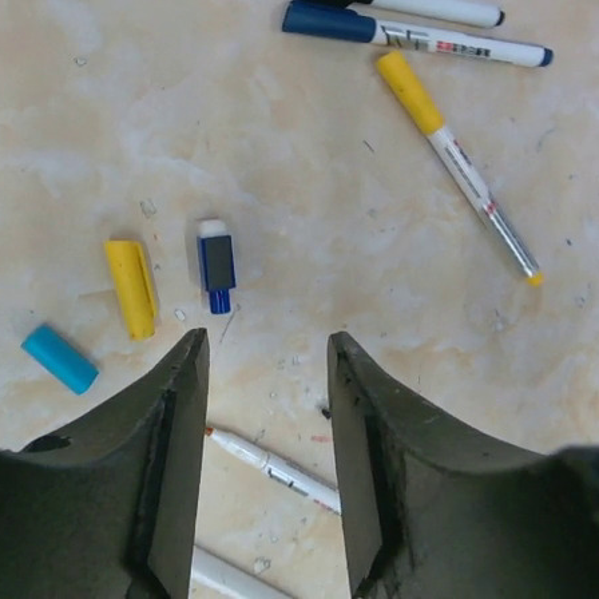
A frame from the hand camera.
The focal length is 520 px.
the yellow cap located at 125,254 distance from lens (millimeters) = 206
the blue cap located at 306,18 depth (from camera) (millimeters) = 218
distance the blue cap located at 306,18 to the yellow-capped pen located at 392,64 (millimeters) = 44
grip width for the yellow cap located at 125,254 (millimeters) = 15
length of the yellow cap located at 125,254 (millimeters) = 40
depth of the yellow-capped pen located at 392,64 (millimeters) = 232
